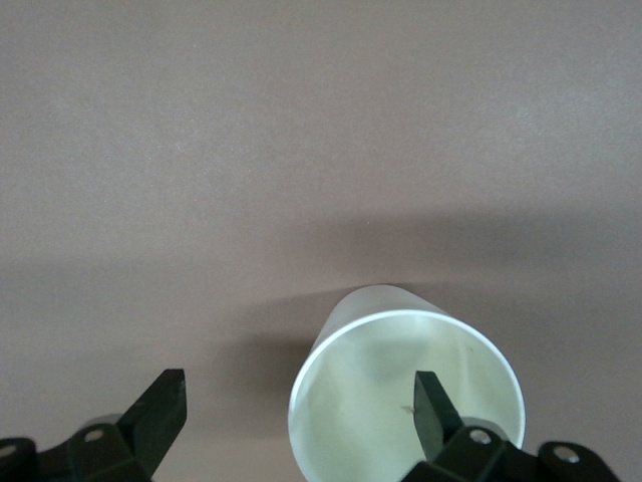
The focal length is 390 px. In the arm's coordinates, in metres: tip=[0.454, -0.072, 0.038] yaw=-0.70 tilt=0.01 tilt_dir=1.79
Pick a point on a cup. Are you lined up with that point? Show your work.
Cup: at (351, 426)
Going straight down, the gripper lands at: (299, 392)
Offset right in the image ≈ 0.022 m
Offset up in the image ≈ -0.018 m
Image right, in the arm's axes = (cos(yaw), sin(yaw)) = (cos(-0.70), sin(-0.70)) = (0.765, -0.644)
Image up, in the arm's axes = (-sin(yaw), cos(yaw)) = (0.644, 0.765)
Move = offset right × image right + offset up × image up = 0.022 × (0.765, -0.644) + (-0.018) × (0.644, 0.765) = (0.005, -0.028) m
Goal = tip + move = (0.454, -0.072) + (0.005, -0.028) = (0.459, -0.100) m
Distance to move = √(0.005² + (-0.028)²) = 0.028 m
Lined up (within 0.02 m)? 0.028 ≥ 0.02, so no
